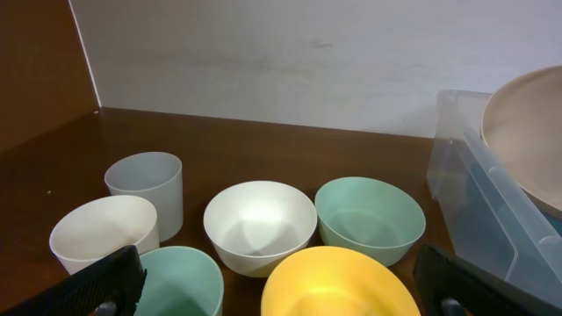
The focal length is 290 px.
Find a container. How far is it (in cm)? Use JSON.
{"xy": [260, 219], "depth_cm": 35.3}
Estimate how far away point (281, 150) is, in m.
0.53
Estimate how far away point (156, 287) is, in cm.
21.3
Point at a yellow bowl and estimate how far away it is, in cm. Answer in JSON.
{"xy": [328, 281], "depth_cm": 26.6}
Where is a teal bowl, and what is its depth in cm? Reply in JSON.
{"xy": [371, 218], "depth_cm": 36.6}
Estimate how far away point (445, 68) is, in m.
0.53
